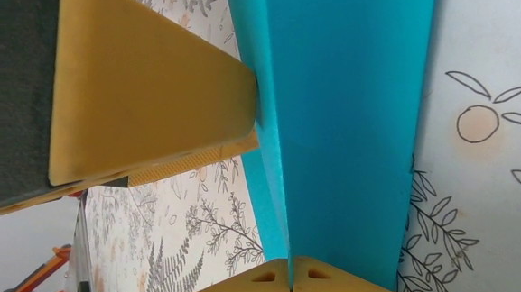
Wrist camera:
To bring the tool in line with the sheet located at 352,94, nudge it right.
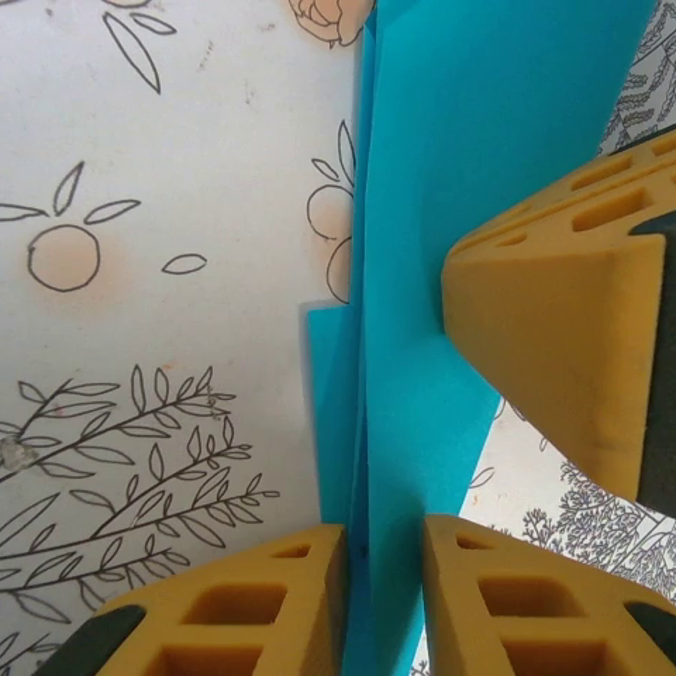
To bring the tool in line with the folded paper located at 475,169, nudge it right.
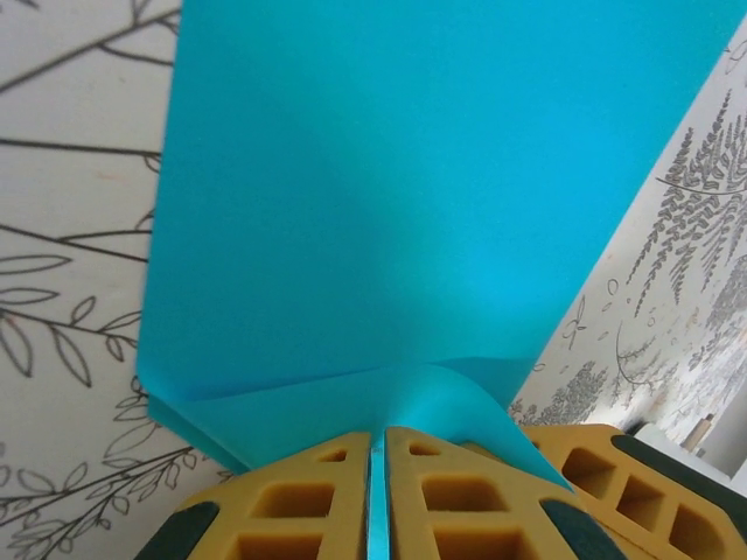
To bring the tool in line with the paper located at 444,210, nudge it right.
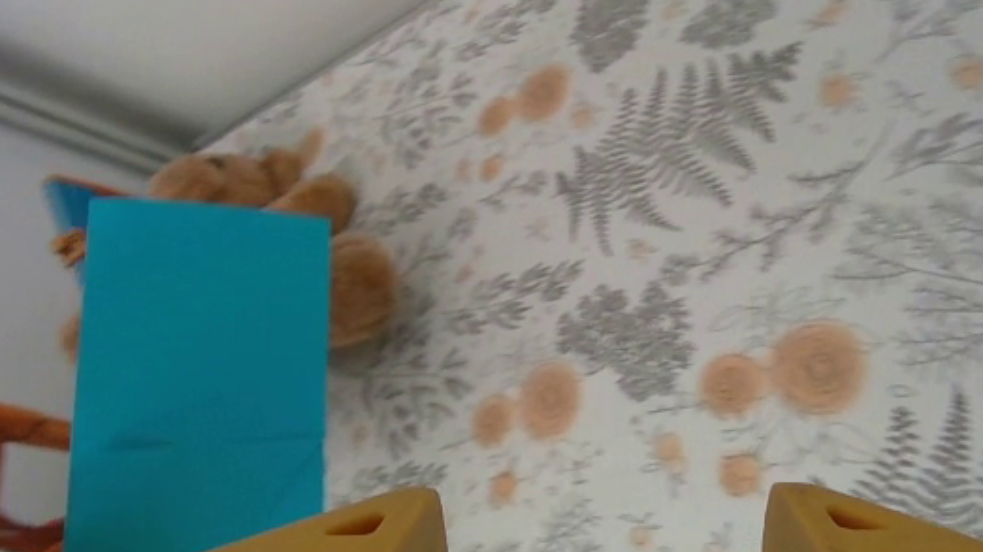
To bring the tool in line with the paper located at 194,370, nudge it left.
